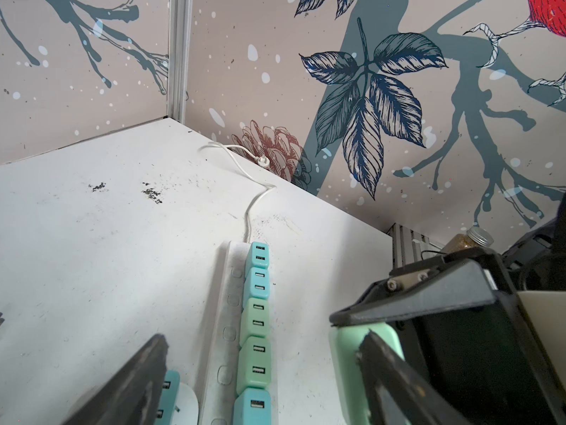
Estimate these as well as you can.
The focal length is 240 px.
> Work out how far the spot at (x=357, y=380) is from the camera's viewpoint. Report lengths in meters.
0.098 m
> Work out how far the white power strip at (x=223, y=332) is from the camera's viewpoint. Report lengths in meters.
0.285 m
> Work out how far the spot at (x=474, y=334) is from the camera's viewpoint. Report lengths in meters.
0.137 m
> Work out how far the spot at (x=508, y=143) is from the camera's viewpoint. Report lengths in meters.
0.507 m
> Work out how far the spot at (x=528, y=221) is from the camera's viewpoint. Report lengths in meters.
0.566 m
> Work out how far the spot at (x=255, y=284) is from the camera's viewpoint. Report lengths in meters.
0.294 m
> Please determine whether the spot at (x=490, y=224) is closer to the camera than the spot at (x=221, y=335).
no
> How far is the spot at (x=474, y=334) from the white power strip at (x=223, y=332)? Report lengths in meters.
0.240 m
